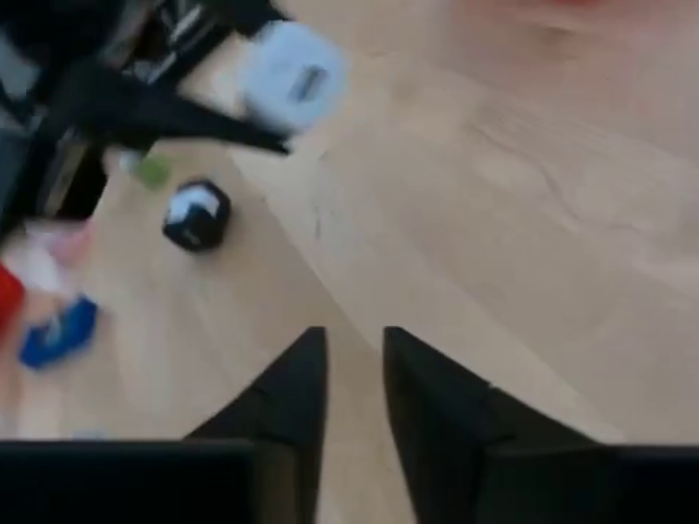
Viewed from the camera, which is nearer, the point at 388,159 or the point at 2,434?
the point at 388,159

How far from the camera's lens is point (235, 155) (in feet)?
1.209

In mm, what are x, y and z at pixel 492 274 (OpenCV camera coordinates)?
(59, 5, 203)

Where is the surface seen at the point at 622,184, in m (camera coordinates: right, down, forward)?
(0.109, -0.031, 0.199)

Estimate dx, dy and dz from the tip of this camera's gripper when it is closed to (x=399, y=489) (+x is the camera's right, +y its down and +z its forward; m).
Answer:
(0.017, 0.064, 0.063)

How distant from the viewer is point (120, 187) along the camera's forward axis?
449 millimetres

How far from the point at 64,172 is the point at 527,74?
0.758 feet

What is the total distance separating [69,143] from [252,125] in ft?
0.224

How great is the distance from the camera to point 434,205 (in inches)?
9.43

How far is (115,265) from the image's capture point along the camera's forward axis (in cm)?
36.7

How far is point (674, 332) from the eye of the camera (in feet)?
0.527

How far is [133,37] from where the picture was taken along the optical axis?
17.7 centimetres

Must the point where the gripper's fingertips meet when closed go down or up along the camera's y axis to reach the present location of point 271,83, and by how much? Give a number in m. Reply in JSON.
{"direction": "up", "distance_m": 0.075}

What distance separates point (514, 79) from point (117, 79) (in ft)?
0.663

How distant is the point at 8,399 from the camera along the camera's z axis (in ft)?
1.103

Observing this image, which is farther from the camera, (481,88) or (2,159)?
(481,88)

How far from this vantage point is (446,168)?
0.250 m

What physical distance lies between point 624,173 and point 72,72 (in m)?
0.216

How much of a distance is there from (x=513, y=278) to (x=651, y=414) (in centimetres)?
6.7

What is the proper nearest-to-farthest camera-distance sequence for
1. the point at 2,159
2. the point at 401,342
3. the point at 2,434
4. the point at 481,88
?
the point at 401,342 → the point at 2,159 → the point at 481,88 → the point at 2,434

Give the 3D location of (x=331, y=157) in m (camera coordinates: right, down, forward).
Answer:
(-0.012, -0.067, 0.304)

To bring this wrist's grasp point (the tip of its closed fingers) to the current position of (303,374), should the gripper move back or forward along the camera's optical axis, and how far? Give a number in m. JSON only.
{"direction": "back", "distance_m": 0.032}

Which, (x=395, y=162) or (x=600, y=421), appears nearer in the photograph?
(x=600, y=421)

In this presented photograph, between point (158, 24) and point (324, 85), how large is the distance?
0.095m

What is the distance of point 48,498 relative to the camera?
0.032 m

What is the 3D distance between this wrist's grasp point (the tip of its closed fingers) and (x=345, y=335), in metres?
0.113

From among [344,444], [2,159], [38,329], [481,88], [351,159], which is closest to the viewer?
[2,159]
